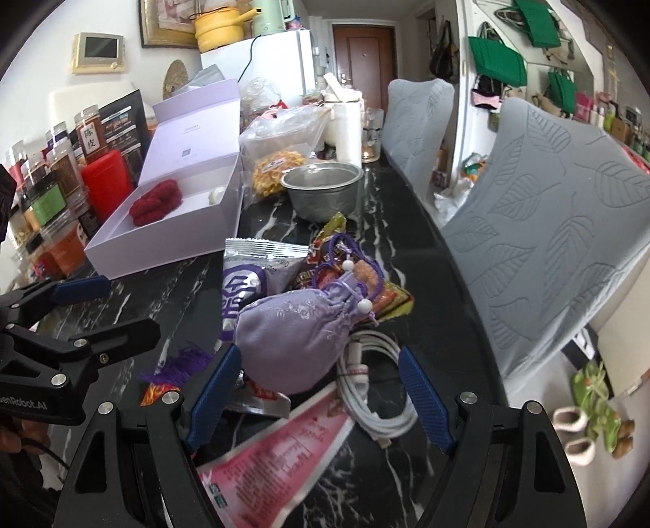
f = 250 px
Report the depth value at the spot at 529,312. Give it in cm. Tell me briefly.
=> Estimated at 29 cm.
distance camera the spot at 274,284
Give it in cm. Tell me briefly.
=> Its depth is about 16 cm.
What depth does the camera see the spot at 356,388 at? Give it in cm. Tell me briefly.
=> 14 cm or so.
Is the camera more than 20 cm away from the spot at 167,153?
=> Yes.
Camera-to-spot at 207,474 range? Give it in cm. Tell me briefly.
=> Roughly 10 cm from the viewpoint.
